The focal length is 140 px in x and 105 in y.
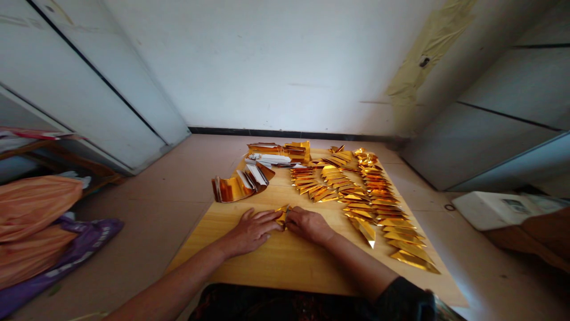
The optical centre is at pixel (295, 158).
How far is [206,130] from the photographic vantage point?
166.3 centimetres

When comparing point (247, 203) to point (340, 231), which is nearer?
point (340, 231)

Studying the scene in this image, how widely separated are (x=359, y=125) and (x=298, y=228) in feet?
5.240

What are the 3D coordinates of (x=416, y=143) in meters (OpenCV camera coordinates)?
(1.170, -0.193, 1.362)

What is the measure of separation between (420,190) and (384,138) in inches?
34.72

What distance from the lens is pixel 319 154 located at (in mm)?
639

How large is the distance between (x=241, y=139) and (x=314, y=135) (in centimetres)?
102.6

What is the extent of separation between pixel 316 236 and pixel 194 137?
1964 mm

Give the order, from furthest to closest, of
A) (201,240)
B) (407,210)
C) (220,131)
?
(220,131)
(407,210)
(201,240)

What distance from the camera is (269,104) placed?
1402 millimetres

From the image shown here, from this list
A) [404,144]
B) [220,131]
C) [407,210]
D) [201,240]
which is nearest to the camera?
[201,240]

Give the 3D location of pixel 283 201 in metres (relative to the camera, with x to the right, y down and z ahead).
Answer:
(-0.037, 0.177, 0.433)

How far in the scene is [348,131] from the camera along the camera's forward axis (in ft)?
5.320

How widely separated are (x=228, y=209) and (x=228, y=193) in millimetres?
61

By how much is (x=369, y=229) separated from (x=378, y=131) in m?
1.628

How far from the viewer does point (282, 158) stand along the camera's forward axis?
0.518 metres

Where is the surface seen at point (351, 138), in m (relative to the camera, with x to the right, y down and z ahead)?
(0.733, -0.356, 1.851)

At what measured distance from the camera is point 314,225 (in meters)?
0.314

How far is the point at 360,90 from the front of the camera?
1.318 metres

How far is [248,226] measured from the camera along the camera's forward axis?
0.324 m

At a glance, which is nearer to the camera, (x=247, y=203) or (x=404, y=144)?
(x=247, y=203)

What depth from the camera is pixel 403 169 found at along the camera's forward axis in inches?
53.54
